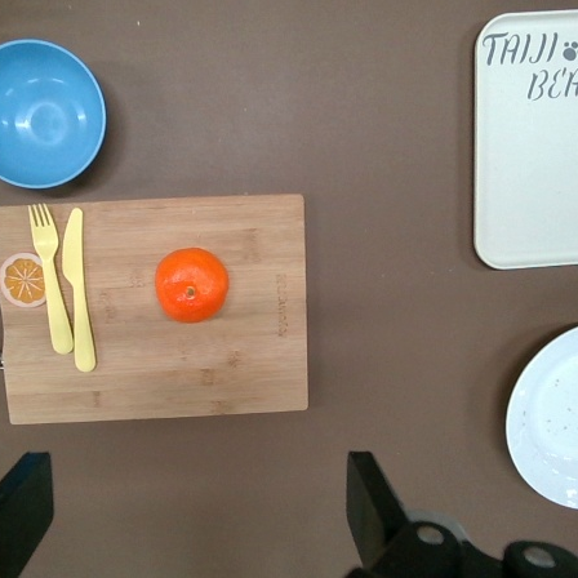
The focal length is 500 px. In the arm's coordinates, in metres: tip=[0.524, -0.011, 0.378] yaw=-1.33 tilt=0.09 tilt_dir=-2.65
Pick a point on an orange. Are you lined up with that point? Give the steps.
Orange: pixel (192, 278)
Going straight down, the gripper lands at: (214, 281)
Gap right in the image ~ -0.020 m
Gap up in the image ~ 0.005 m
Image right, in the arm's axes = (cos(yaw), sin(yaw)) = (cos(-1.33), sin(-1.33)) = (0.238, -0.971)
Image up, in the arm's axes = (-sin(yaw), cos(yaw)) = (0.971, 0.238)
Move = gap right * image right + gap up * image up = -0.020 * (0.238, -0.971) + 0.005 * (0.971, 0.238) = (0.000, 0.021) m
Goal = tip + move = (0.524, -0.011) + (0.000, 0.021) = (0.524, 0.010) m
Distance to move = sqrt(0.000**2 + 0.021**2) = 0.021 m
Lined up (within 0.02 m)? 0.021 >= 0.02, so no
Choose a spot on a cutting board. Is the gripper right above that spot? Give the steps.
Cutting board: pixel (238, 361)
Going straight down, the gripper lands at: (214, 281)
Gap right in the image ~ 0.022 m
Gap up in the image ~ -0.099 m
Image right, in the arm's axes = (cos(yaw), sin(yaw)) = (cos(-1.33), sin(-1.33)) = (0.238, -0.971)
Image up, in the arm's axes = (-sin(yaw), cos(yaw)) = (0.971, 0.238)
Move = gap right * image right + gap up * image up = 0.022 * (0.238, -0.971) + (-0.099) * (0.971, 0.238) = (-0.091, -0.045) m
Goal = tip + move = (0.524, -0.011) + (-0.091, -0.045) = (0.433, -0.056) m
Distance to move = sqrt((-0.091)**2 + (-0.045)**2) = 0.102 m
Lined up (within 0.02 m)? 0.102 >= 0.02, so no
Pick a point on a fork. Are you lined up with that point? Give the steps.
Fork: pixel (43, 230)
Going straight down, the gripper lands at: (214, 281)
Gap right in the image ~ -0.176 m
Gap up in the image ~ 0.050 m
Image right, in the arm's axes = (cos(yaw), sin(yaw)) = (cos(-1.33), sin(-1.33)) = (0.238, -0.971)
Image up, in the arm's axes = (-sin(yaw), cos(yaw)) = (0.971, 0.238)
Move = gap right * image right + gap up * image up = -0.176 * (0.238, -0.971) + 0.050 * (0.971, 0.238) = (0.007, 0.183) m
Goal = tip + move = (0.524, -0.011) + (0.007, 0.183) = (0.531, 0.172) m
Distance to move = sqrt(0.007**2 + 0.183**2) = 0.183 m
Lined up (within 0.02 m)? 0.183 >= 0.02, so no
